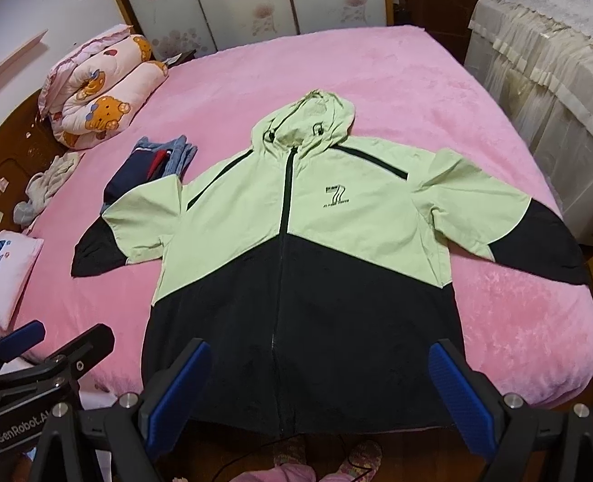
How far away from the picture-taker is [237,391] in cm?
38.7

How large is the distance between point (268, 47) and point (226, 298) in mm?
1357

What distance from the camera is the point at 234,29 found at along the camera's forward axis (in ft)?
5.765

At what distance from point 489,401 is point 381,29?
5.499 feet

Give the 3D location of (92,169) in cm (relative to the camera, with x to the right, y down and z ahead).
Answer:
(-89.5, -32.7, 94.9)

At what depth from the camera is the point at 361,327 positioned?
0.395 meters

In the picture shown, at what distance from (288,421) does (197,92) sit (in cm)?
125.0

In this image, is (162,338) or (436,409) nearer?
(436,409)

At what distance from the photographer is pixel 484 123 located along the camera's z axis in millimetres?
594

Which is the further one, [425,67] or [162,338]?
[425,67]

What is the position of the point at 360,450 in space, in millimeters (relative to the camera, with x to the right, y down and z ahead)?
(181, 632, 656)

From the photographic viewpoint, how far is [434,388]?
326 mm

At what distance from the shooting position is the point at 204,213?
1.917 feet

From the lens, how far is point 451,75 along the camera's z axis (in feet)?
2.499

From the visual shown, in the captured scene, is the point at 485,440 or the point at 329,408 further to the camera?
the point at 329,408

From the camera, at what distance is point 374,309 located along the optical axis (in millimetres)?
405

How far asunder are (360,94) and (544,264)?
67.5cm

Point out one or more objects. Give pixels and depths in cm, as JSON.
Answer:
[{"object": "bed", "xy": [365, 63], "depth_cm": 89.0}, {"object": "logo", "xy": [336, 198], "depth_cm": 53.6}]
